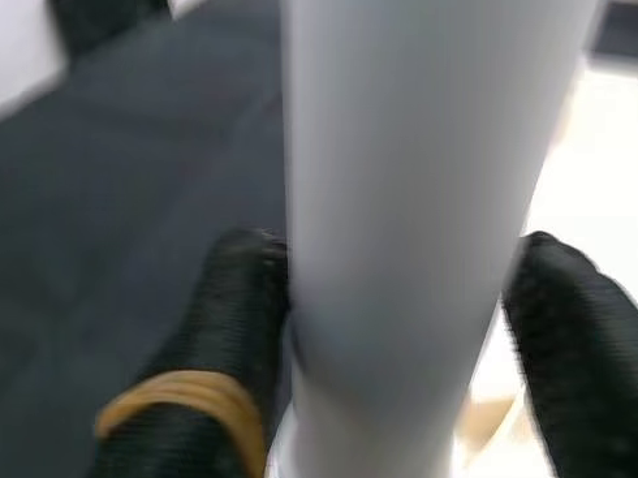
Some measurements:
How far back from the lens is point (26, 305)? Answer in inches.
9.5 in

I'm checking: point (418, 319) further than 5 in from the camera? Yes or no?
no

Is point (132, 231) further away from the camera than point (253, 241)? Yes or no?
yes

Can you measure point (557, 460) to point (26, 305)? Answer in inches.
9.4 in

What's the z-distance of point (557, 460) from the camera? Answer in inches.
2.7 in

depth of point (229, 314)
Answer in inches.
2.7 in

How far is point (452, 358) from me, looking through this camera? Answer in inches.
3.1 in

